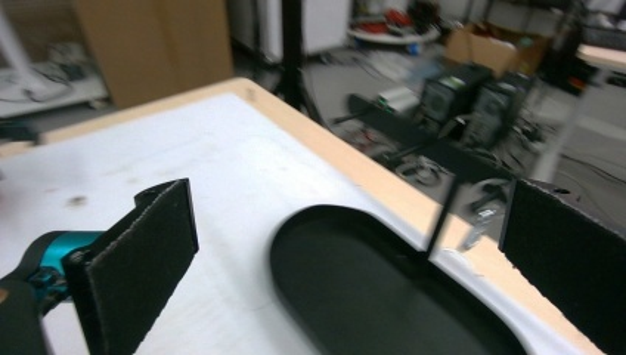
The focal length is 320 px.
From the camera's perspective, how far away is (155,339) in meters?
0.31

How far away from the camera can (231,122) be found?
1.994ft

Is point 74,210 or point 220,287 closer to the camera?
point 220,287

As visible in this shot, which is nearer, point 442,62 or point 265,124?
point 265,124

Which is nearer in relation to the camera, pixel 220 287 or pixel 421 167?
pixel 220 287

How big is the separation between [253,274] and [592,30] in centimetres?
128.0

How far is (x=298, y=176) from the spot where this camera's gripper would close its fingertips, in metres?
0.38

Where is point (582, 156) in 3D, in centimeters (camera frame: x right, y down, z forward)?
(145.4, -11.9, 170.7)

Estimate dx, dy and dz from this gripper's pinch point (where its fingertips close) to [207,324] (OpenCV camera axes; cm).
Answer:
(-11.4, 13.9, 20.8)

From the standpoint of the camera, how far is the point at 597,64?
1.00 m

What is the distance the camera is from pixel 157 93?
1853mm

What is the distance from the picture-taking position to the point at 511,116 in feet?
5.23

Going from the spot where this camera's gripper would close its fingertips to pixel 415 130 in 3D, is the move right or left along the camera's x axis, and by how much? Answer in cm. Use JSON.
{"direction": "right", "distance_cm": 7.5}

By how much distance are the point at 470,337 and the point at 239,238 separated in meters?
0.28

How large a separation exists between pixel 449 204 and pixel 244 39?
2.46 metres

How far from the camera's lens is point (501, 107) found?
1.49 m

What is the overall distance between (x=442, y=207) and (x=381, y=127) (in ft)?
0.29

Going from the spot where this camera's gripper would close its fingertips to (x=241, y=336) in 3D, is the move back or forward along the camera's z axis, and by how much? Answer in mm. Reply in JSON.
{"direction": "forward", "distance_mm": 201}

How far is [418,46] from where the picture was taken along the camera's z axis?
8.861 feet

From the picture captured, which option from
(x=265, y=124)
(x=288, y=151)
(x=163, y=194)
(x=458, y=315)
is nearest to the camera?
(x=163, y=194)

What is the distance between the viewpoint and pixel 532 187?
7.9 centimetres

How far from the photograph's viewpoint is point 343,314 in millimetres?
332

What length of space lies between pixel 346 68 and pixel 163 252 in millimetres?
2554

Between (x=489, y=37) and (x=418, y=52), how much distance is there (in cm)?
55.0

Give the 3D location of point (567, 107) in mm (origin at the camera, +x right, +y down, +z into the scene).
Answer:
(1641, -455, 2037)

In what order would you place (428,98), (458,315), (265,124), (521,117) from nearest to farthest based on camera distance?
(458,315) → (265,124) → (428,98) → (521,117)

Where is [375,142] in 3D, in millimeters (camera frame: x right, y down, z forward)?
(333, -185, 1671)
